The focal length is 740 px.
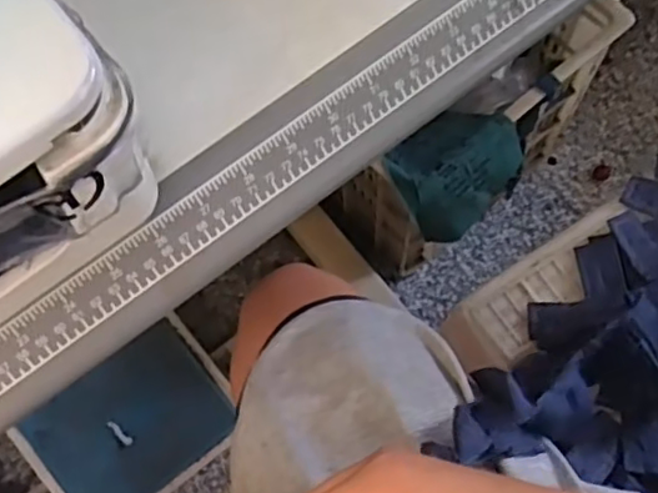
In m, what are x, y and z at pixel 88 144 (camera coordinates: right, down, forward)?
(-0.082, -0.035, 0.251)

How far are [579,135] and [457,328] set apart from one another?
570 millimetres

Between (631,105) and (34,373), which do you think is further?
(631,105)

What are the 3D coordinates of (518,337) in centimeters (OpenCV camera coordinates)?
(17.5, 8.5, 68.8)

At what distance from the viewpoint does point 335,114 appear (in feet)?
1.198

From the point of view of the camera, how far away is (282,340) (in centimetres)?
55.1

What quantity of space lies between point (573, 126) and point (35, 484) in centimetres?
93.9

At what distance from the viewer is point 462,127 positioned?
918 millimetres

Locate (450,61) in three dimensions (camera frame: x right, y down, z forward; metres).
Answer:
(0.061, -0.093, 0.385)

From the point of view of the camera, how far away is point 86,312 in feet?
1.107

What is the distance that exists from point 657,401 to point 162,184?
0.484m

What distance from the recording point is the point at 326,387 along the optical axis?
0.503 metres

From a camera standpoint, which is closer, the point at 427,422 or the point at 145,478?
the point at 427,422

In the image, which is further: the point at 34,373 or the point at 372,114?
the point at 372,114

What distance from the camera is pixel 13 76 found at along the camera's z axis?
0.779ft

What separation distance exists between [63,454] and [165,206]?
724 millimetres

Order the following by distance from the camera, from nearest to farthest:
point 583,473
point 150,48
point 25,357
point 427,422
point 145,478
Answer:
point 25,357 → point 150,48 → point 427,422 → point 583,473 → point 145,478

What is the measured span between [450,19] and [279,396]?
10.73 inches

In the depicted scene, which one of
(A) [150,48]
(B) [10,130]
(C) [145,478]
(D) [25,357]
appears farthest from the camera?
(C) [145,478]

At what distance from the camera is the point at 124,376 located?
0.955 metres

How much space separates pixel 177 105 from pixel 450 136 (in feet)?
1.957

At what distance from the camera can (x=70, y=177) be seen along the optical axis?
253 millimetres

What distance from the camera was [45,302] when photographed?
0.330 m
